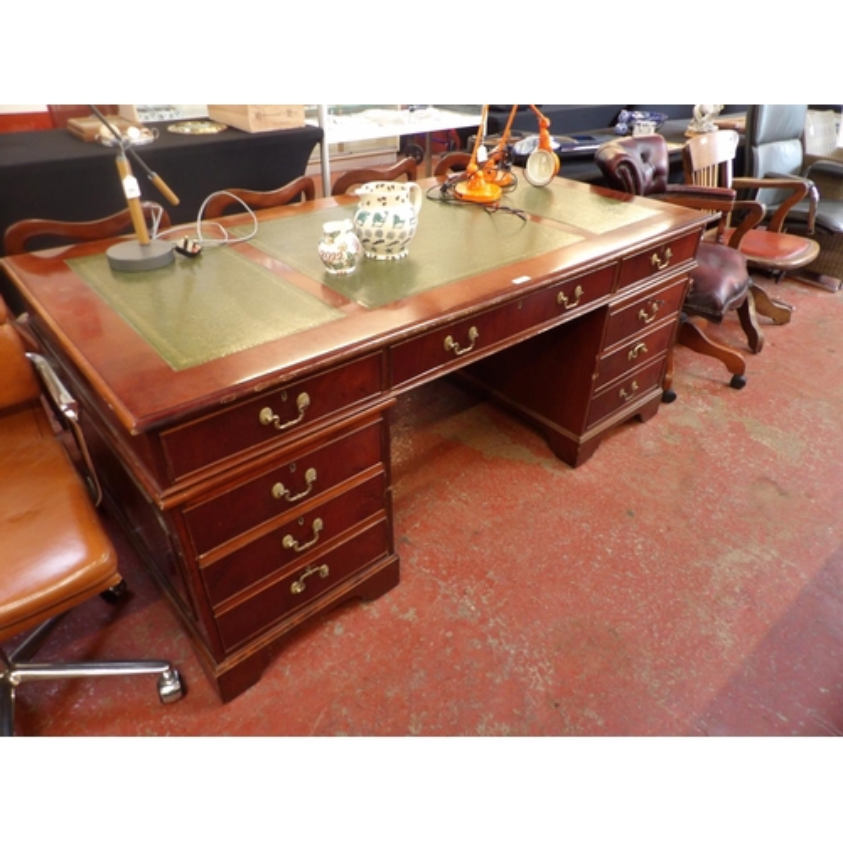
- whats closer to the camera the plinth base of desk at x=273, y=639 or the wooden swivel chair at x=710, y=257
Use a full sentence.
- In the comparison between the plinth base of desk at x=273, y=639 and the wooden swivel chair at x=710, y=257, the closer to the camera is the plinth base of desk.
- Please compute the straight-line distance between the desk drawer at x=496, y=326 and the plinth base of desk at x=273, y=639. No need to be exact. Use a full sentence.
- The Euclidean distance from the desk drawer at x=496, y=326 to the plinth base of desk at x=273, y=639 measures 0.8 metres.
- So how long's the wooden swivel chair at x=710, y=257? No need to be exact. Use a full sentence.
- The estimated length of the wooden swivel chair at x=710, y=257 is 0.9 metres.
